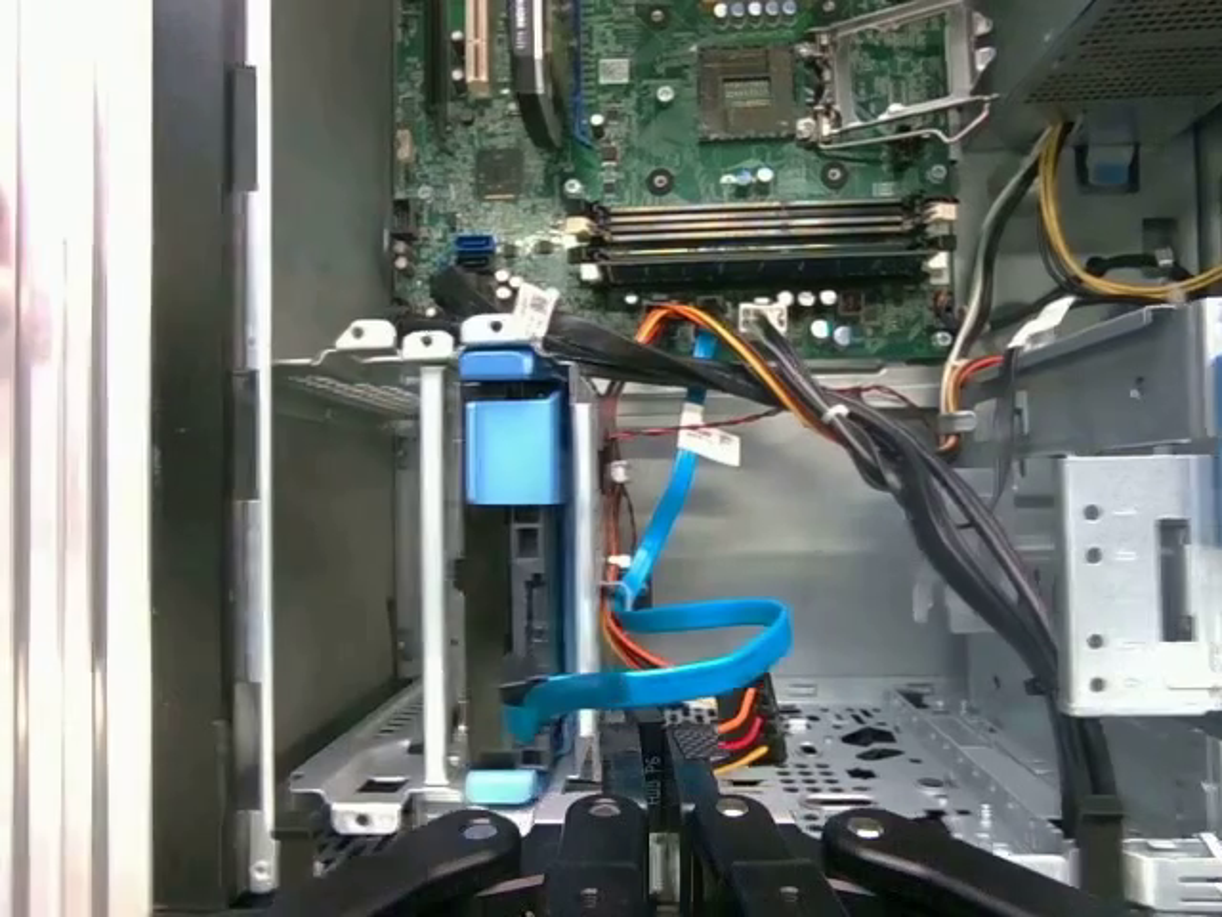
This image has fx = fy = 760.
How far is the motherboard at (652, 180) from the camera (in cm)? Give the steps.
Actual span ≈ 24.4 cm
Opposite edges: (396, 180), (953, 180)
Span in the image = 953 − 396 = 557 px
Distance from the camera = focal length × actual span / span in the image = 760 × 24.4 / 557 = 33.3 cm
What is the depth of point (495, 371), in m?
0.188
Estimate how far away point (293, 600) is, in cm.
23.3
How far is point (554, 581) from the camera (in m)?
0.197
